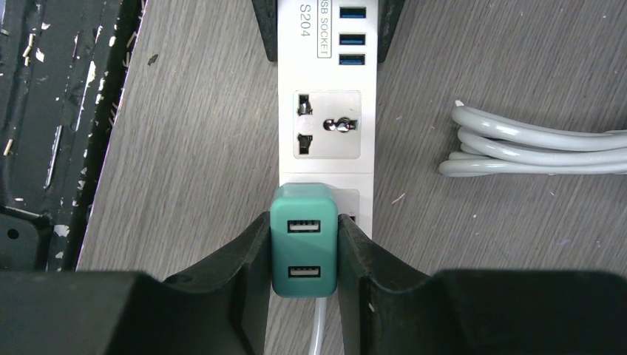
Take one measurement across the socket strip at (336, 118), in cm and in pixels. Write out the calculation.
Actual size ≈ 4.8 cm
Edges: (279, 118), (375, 118)
Apparent size = 375 − 279 = 96 px
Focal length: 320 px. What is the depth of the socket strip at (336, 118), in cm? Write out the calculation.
Depth = focal length × actual size ÷ apparent size = 320 × 4.8 ÷ 96 = 16.0 cm
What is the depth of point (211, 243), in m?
0.20
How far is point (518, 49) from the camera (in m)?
0.19
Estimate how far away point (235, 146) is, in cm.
19.0
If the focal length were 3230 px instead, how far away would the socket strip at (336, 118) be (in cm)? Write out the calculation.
Depth = focal length × actual size ÷ apparent size = 3230 × 4.8 ÷ 96 = 161.5 cm
